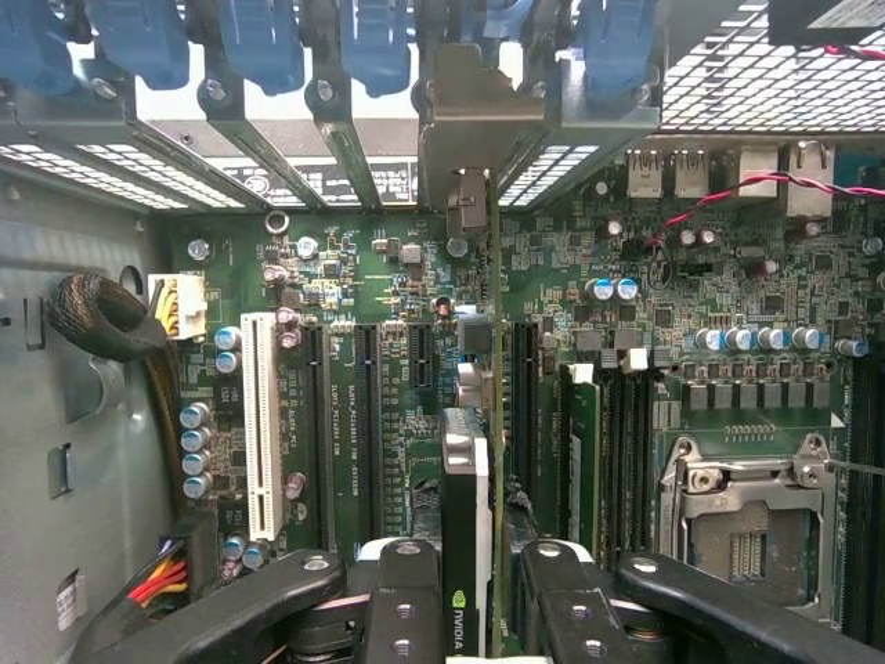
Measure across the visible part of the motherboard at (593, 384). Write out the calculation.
Actual span ≈ 27.5 cm
Endpoints: (179, 354), (851, 403)
Span in the image = √((851 - 179)² + (403 - 354)²) = 674 px
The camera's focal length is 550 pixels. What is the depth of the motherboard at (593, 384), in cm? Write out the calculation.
Distance from the camera = focal length × actual span / span in the image = 550 × 27.5 / 674 = 22.4 cm
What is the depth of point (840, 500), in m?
0.228
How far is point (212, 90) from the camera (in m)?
0.101
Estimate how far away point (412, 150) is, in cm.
13.3
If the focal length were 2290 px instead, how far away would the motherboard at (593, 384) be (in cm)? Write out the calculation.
Distance from the camera = focal length × actual span / span in the image = 2290 × 27.5 / 674 = 93.4 cm
